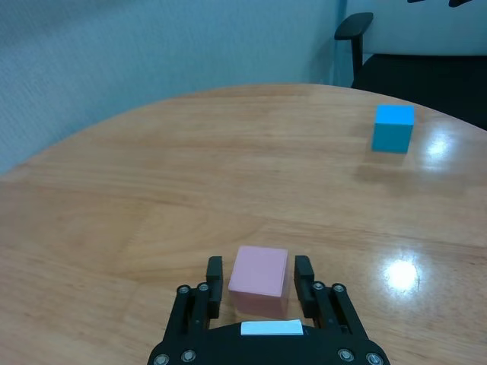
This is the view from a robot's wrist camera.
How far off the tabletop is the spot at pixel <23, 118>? 1.7 inches
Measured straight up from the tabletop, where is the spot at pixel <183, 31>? 1.5 inches
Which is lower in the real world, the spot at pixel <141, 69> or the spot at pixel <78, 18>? The spot at pixel <141, 69>
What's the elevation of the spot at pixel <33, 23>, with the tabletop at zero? 5.1 inches
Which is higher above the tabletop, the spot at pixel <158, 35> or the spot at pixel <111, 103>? The spot at pixel <158, 35>
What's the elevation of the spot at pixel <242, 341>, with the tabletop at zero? 3.1 inches
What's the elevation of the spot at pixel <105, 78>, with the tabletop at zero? 1.4 inches
